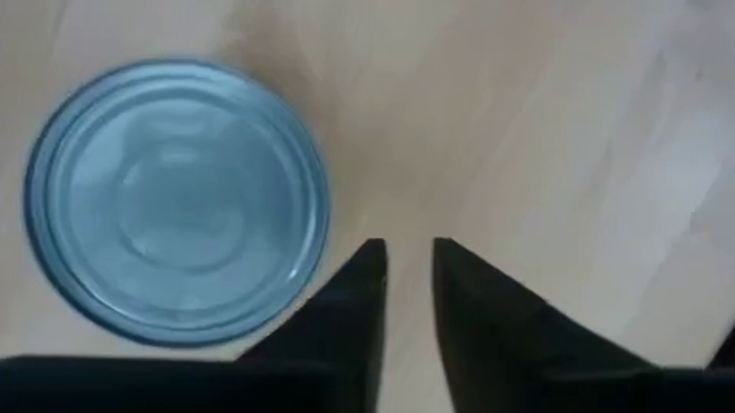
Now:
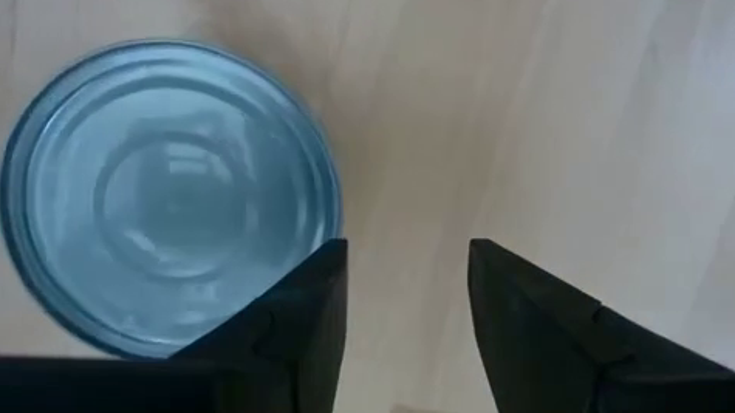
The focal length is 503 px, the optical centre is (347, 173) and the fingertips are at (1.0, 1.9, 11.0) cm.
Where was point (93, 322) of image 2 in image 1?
[88, 295]
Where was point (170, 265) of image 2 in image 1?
[166, 258]
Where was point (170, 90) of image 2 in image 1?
[192, 102]
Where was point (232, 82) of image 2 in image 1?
[249, 104]
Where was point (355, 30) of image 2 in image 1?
[367, 78]
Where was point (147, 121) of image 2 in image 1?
[166, 127]
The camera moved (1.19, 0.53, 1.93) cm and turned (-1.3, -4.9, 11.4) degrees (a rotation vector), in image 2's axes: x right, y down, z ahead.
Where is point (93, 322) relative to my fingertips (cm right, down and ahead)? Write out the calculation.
Match in image 1: (88, 295)
Lens distortion: small
Without the rotation = (88, 295) rotated by (1.3, 4.9, -11.4) degrees = (168, 321)
Shift in x = 168 − 93 = 75 px
Pixels from centre = 168 − 347 = -179 px
Depth = (focal length × move right − pixels from centre × move ahead) / shift = (503 × 1.19 − (-179) × 1.93) / 75 = (598.57 − (-345.47)) / 75 = 944.04 / 75 = 12.6 cm
Right of the camera = (x − centre x) × depth / focal length = (93 − 347) × 12.6 / 503 = -6.4 cm
Down from the camera = (y − centre y) × depth / focal length = (322 − 173) × 12.6 / 503 = 3.7 cm
Offset = (right, down, depth) − fingertips = (-6.4, 3.7, 12.6) − (1.0, 1.9, 11.0) = (-7.4, 1.8, 1.6) cm
Would closing now pinch that exact spot? no
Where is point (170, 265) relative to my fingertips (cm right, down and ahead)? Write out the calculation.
Match in image 1: (166, 258)
Lens distortion: small
Without the rotation = (166, 258) rotated by (1.3, 4.9, -11.4) degrees = (232, 273)
Shift in x = 232 − 170 = 62 px
Pixels from centre = 232 − 347 = -115 px
Depth = (focal length × move right − pixels from centre × move ahead) / shift = (503 × 1.19 − (-115) × 1.93) / 62 = (598.57 − (-221.95)) / 62 = 820.52 / 62 = 13.2 cm
Right of the camera = (x − centre x) × depth / focal length = (170 − 347) × 13.2 / 503 = -4.6 cm
Down from the camera = (y − centre y) × depth / focal length = (265 − 173) × 13.2 / 503 = 2.4 cm
Offset = (right, down, depth) − fingertips = (-4.6, 2.4, 13.2) − (1.0, 1.9, 11.0) = (-5.6, 0.5, 2.2) cm
Would closing now pinch that exact spot? no
